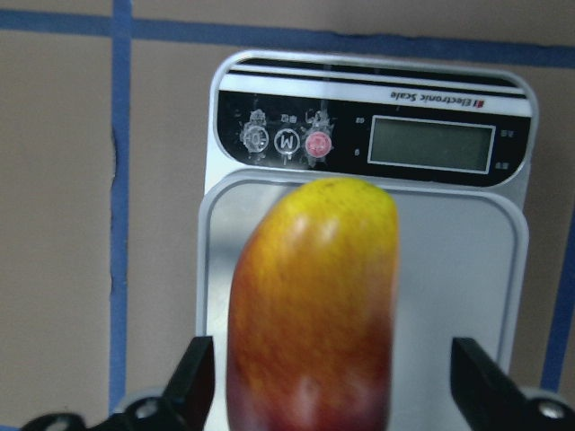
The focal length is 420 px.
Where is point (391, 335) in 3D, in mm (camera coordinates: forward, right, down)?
(146, 36, 42)

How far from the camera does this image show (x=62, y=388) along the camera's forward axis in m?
0.241

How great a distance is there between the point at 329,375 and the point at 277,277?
0.119 feet

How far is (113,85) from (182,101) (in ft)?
0.122

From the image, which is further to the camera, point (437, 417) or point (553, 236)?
point (553, 236)

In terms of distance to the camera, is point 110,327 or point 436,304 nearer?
point 436,304

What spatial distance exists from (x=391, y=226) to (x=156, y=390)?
172mm

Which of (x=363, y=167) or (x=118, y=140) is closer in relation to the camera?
(x=363, y=167)

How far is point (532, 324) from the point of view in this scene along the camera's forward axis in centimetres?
21.9

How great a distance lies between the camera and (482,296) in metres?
0.182

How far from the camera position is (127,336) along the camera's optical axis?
23.4 cm

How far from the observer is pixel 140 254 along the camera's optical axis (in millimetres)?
226

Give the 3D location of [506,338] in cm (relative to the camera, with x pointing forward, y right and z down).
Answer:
(18.4, 9.6, 5.4)

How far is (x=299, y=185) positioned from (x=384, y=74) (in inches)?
2.45

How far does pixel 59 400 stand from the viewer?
242 mm

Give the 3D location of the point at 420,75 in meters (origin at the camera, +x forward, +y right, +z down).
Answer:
(0.184, 0.058, -0.063)

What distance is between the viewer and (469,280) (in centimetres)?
18.2

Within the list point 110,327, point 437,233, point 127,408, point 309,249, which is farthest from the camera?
point 110,327

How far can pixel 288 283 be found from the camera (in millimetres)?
134

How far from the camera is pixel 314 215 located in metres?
0.135

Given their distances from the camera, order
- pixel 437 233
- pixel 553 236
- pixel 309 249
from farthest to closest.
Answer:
1. pixel 553 236
2. pixel 437 233
3. pixel 309 249

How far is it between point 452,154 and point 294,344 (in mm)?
113

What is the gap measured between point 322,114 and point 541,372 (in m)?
0.180
